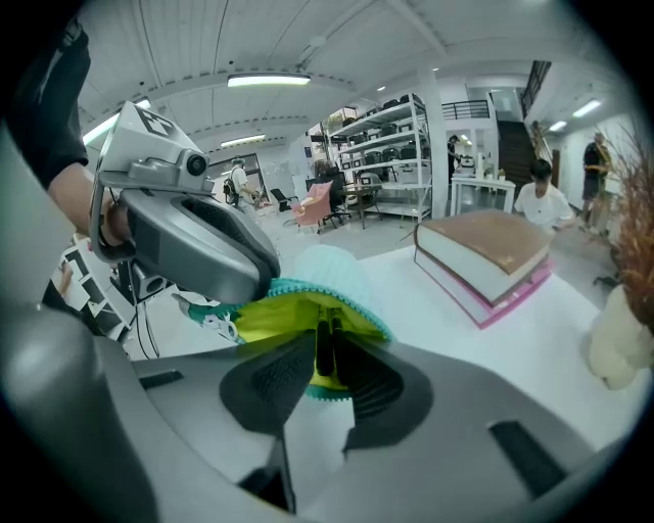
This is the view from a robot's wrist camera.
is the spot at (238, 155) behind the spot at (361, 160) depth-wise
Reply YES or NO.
YES
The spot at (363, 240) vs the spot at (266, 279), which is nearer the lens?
the spot at (266, 279)
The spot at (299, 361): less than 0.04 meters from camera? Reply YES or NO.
NO
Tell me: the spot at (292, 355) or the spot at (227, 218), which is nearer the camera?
the spot at (292, 355)
